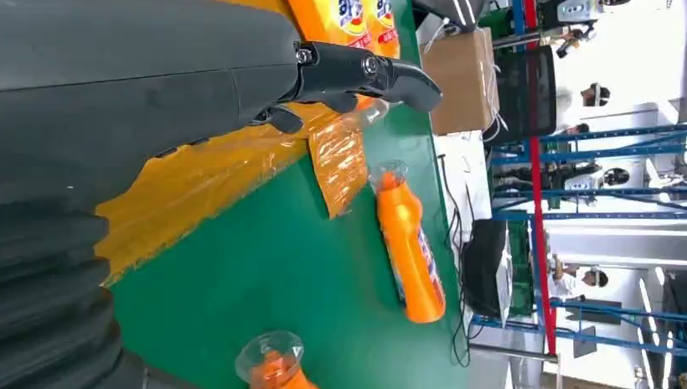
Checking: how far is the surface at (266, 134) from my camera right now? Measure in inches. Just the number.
15.3

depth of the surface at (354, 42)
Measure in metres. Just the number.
0.417

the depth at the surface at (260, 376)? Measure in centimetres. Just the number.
33.7

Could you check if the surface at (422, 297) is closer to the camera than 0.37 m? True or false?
False.

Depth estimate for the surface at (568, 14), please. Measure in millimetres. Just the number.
3590

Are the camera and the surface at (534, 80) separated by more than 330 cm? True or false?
False.

